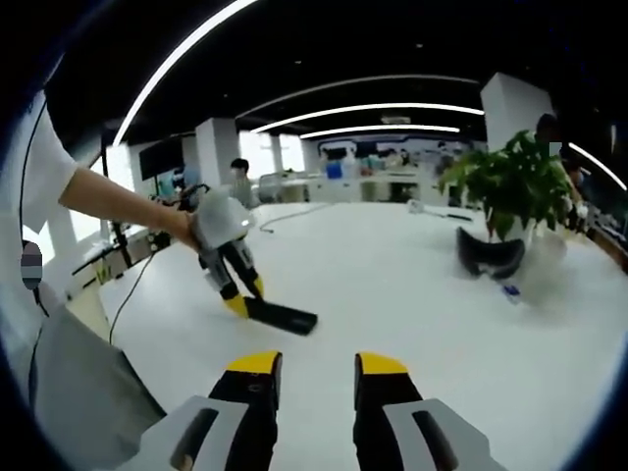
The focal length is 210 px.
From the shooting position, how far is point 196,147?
3.79m

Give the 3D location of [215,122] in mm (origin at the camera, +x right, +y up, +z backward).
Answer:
(-2029, 2670, -3292)

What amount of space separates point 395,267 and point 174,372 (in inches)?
18.18

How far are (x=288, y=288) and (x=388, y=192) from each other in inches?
158.94

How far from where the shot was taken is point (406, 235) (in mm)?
592

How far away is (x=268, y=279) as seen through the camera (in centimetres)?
44.7

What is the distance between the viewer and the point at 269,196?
124.35 inches

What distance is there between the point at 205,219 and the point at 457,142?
19.586ft

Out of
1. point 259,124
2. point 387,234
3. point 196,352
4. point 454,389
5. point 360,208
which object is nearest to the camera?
point 454,389

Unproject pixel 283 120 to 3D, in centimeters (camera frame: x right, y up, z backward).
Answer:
(-81.0, 341.5, -454.5)

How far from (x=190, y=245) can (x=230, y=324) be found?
14.6 centimetres

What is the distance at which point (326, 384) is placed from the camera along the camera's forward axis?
0.21m

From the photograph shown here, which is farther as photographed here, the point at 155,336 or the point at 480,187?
the point at 480,187

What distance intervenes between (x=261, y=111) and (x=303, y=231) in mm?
4751

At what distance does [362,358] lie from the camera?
98 mm

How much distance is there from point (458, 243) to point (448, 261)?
67mm

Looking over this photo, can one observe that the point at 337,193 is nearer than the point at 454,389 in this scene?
No

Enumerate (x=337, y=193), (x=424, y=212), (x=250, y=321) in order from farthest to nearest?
(x=337, y=193)
(x=424, y=212)
(x=250, y=321)

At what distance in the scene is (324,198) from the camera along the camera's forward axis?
291.7cm

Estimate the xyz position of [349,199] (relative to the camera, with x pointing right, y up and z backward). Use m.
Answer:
(0.482, 0.718, -2.747)

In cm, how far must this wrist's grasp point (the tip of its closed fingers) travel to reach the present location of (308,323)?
17.2

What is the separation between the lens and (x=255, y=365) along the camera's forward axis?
8.6 centimetres

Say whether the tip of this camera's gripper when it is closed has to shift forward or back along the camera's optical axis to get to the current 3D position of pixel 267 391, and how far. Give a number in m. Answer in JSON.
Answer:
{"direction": "back", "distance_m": 0.059}

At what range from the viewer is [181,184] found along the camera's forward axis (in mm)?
2262

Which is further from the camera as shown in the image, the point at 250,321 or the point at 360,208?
the point at 360,208

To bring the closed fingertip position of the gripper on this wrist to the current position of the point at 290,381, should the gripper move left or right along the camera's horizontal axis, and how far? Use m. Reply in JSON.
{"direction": "left", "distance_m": 0.039}

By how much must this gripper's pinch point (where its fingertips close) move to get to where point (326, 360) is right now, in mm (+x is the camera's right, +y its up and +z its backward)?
(4, -82, -111)
